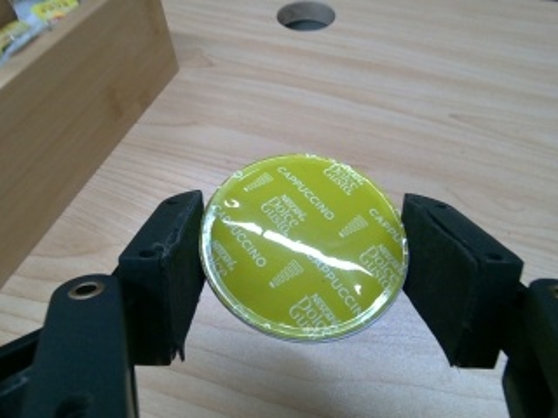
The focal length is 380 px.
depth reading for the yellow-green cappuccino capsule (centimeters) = 8.1
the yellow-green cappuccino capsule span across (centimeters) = 4.5
